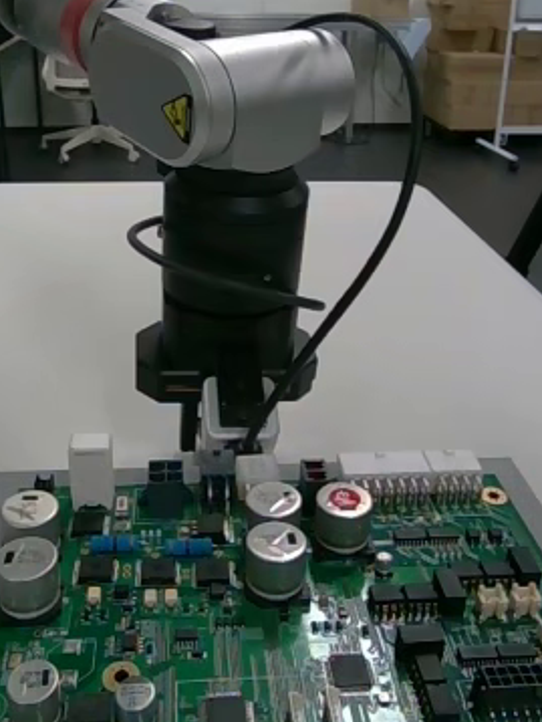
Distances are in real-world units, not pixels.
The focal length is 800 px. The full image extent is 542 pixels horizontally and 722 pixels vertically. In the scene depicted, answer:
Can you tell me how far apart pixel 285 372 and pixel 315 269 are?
0.470 metres

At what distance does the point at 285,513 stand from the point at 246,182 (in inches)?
9.12

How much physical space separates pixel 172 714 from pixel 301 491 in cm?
8.9

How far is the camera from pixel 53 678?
197mm

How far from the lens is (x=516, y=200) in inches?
163.77

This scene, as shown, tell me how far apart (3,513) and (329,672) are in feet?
0.344

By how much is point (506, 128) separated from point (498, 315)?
473.4 centimetres

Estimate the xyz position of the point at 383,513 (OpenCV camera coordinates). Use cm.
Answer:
(3.8, 5.1, 27.7)

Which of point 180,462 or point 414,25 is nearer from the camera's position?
point 180,462

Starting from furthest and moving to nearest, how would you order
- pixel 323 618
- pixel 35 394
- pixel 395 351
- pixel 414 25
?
pixel 414 25
pixel 395 351
pixel 35 394
pixel 323 618

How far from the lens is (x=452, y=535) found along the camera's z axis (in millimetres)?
268

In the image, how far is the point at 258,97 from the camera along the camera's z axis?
392mm

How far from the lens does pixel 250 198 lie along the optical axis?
0.432 meters

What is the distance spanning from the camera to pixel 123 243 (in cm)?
98.8

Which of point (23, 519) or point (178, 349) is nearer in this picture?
point (23, 519)

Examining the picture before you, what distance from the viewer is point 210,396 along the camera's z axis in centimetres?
46.3

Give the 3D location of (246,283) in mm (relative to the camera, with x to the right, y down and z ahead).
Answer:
(-14, -45, 452)

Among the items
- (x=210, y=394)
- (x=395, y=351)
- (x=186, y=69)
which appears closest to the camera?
(x=186, y=69)

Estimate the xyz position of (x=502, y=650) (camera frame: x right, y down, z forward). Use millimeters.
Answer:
(63, 78, 226)

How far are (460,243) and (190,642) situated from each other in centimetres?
89.4

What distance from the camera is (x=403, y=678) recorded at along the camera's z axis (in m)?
0.219

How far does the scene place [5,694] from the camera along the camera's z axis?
0.682 feet
